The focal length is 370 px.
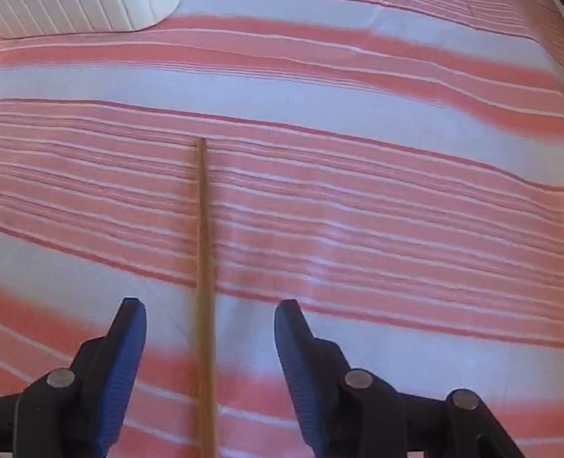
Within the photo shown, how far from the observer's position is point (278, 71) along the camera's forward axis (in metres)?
0.181

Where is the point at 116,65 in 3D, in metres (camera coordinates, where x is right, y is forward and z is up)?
(-0.091, 0.181, 0.094)

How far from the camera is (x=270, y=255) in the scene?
149 millimetres

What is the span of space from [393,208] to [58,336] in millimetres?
154

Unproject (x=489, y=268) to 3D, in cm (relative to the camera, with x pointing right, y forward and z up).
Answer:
(9.5, 14.9, -1.9)

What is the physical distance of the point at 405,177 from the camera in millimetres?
162

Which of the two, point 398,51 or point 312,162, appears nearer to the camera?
point 312,162

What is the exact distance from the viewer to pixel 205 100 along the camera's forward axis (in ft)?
0.570

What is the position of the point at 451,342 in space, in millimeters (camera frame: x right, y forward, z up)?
(72, 138, -47)

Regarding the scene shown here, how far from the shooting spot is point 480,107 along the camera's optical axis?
176 mm

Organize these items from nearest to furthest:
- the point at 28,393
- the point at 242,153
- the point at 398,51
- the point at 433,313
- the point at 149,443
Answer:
the point at 28,393, the point at 149,443, the point at 433,313, the point at 242,153, the point at 398,51

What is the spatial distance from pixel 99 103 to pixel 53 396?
0.158m

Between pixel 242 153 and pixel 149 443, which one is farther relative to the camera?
pixel 242 153

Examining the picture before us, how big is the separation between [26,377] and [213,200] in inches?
4.55

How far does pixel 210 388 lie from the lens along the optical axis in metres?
0.131

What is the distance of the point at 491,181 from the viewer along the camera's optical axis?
0.533 ft

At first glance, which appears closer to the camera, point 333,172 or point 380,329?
point 380,329

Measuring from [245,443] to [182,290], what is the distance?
0.218ft

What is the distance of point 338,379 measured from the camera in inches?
3.27

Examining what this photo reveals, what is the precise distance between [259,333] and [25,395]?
0.297ft

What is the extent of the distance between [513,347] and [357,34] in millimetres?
181

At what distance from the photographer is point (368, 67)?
0.183 metres

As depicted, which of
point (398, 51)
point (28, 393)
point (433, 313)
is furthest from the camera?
point (398, 51)
